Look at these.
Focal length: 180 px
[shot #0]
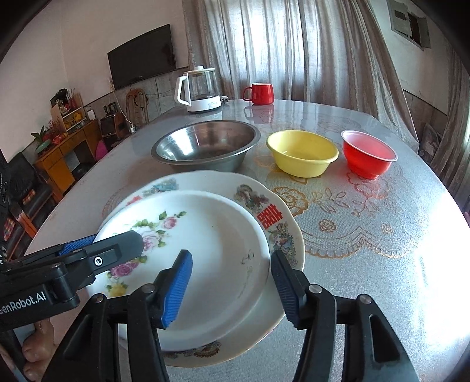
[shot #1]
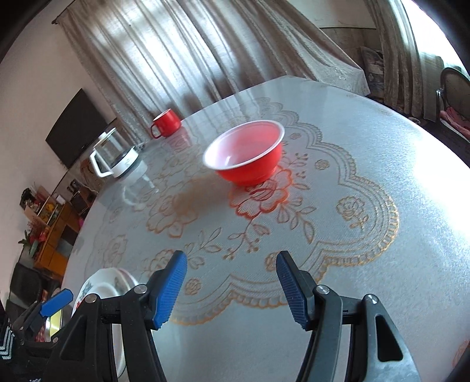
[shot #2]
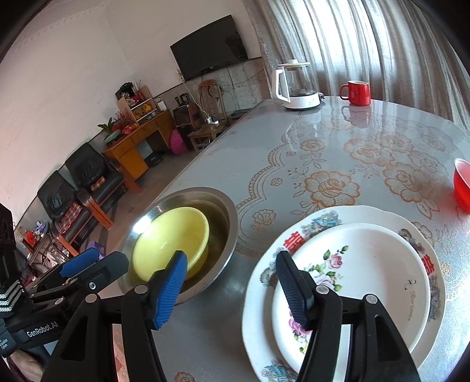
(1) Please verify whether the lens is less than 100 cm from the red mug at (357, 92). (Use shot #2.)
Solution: Yes.
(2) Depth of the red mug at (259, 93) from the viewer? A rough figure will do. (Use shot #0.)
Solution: 58 cm.
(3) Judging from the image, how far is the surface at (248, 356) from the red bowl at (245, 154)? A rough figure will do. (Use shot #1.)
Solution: 27 cm.
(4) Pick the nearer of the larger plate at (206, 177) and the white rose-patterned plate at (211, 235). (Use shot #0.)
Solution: The white rose-patterned plate.
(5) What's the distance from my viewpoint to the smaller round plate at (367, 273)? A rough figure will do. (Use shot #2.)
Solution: 13 cm.
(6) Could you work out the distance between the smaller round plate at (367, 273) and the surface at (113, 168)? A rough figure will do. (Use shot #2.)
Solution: 278 cm.
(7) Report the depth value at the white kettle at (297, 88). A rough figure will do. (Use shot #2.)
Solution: 48 cm.
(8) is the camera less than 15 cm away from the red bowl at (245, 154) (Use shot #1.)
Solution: No.
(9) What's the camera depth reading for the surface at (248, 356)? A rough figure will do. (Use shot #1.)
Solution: 11 cm.
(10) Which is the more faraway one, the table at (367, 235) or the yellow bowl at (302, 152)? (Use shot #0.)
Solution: The yellow bowl.
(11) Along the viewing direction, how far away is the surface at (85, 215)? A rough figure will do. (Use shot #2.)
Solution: 172 cm.
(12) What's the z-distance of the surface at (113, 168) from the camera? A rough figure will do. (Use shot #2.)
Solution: 216 cm.
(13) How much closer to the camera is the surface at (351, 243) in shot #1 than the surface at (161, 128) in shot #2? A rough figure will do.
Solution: 240 cm.
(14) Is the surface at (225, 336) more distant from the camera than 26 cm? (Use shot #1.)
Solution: No.
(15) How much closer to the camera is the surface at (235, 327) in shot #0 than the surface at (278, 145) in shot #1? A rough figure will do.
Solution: 11 cm.
